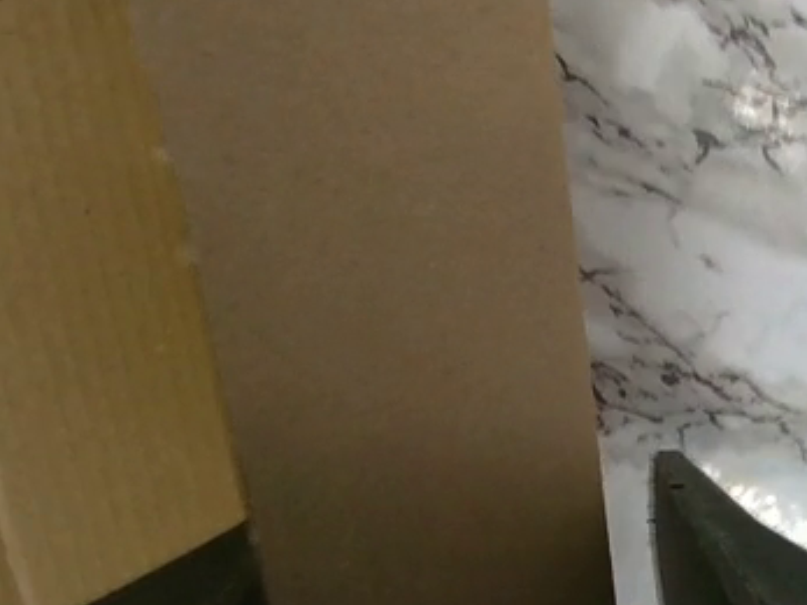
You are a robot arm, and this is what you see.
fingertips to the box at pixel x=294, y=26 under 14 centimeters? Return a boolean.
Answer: True
